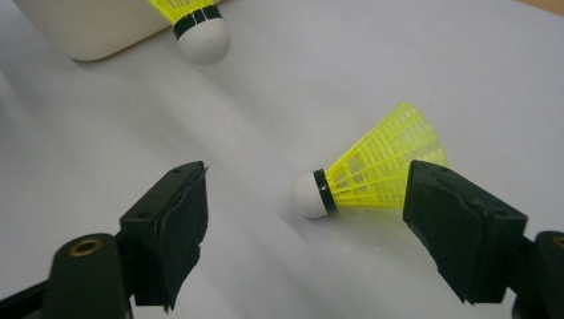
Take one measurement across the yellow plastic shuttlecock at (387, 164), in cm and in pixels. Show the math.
Physical size ≈ 7.6 cm
Edge pixels: (317, 217), (433, 130)
Apparent size = sqrt((433 - 317)^2 + (217 - 130)^2) = 145 px
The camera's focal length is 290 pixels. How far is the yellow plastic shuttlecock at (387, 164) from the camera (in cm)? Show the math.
Depth = focal length * physical size / apparent size = 290 * 7.6 / 145 = 15.2 cm
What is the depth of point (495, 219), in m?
0.06
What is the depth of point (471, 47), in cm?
26.0
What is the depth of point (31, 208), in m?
0.18
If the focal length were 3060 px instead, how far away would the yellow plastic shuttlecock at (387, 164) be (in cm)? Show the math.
Depth = focal length * physical size / apparent size = 3060 * 7.6 / 145 = 160.4 cm
